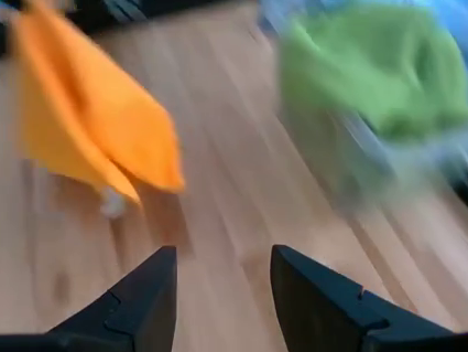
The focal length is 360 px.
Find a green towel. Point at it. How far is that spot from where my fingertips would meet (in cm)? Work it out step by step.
Where the fingertips would meet: pixel (229, 260), depth ≈ 10.9 cm
Green towel: pixel (372, 64), depth ≈ 33.5 cm
Ahead = object depth - fingertip depth = 33.5 - 10.9 = 22.6 cm
Right of the fingertips ≈ 15.7 cm
Down from the fingertips ≈ -14.5 cm
Straight-line distance = √(ahead² + right² + down²) = √(22.6² + 15.7² + (-14.5)²) = 31.1 cm
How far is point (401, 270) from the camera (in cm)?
38.1
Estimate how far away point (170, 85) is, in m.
0.550
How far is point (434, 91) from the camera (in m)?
0.328
